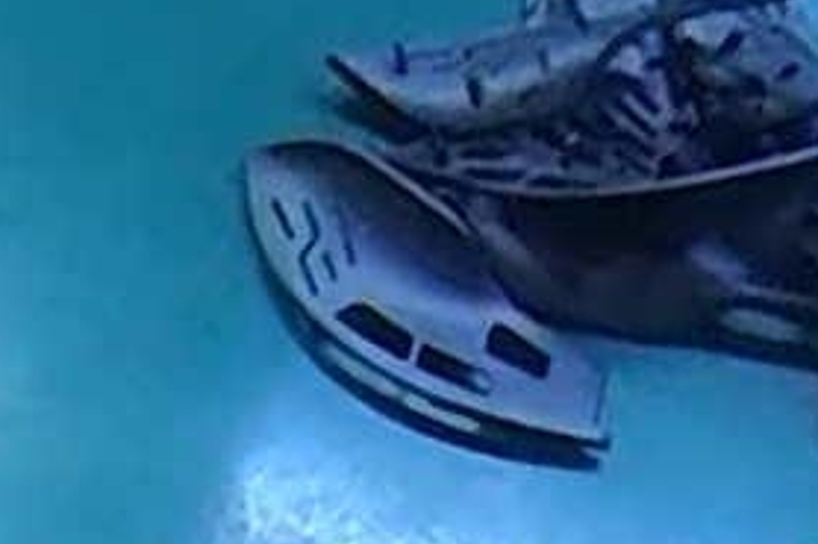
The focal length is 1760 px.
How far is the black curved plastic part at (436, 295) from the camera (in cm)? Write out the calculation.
Edges: (256, 149), (571, 468)
Actual size ≈ 9.9 cm
Apparent size = √((571 − 256)² + (468 − 149)²) = 448 px
Depth = focal length × actual size ÷ apparent size = 1760 × 9.9 ÷ 448 = 38.9 cm
